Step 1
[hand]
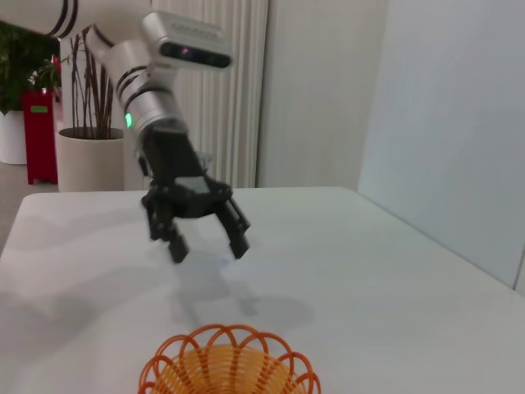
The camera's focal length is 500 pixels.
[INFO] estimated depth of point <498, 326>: 532 mm
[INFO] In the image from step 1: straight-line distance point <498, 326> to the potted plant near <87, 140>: 2040 mm
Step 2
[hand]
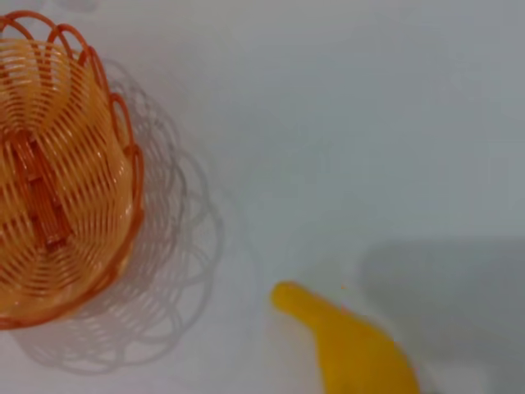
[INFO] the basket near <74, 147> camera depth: 274 mm
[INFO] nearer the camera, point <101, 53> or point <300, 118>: point <300, 118>
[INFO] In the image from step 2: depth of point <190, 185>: 264 mm
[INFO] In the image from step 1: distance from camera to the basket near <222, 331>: 413 mm
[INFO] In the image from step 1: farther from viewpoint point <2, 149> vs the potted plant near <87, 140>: point <2, 149>
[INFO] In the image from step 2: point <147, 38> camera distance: 315 mm
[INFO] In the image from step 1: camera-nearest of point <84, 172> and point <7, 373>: point <7, 373>
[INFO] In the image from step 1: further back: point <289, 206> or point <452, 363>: point <289, 206>
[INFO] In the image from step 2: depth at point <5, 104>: 292 mm
